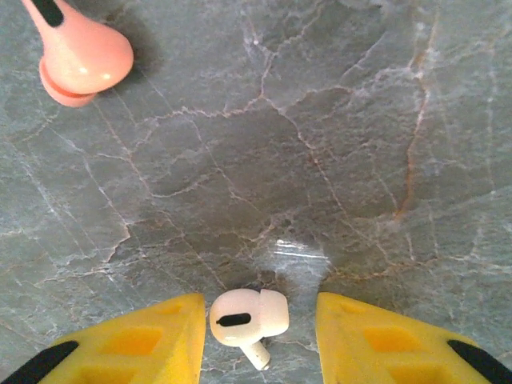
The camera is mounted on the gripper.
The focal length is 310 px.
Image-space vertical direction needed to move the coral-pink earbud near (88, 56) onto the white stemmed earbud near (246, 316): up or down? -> Down
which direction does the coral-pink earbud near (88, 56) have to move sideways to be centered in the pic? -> Right
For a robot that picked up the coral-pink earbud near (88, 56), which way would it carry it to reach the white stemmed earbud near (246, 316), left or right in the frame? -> Right
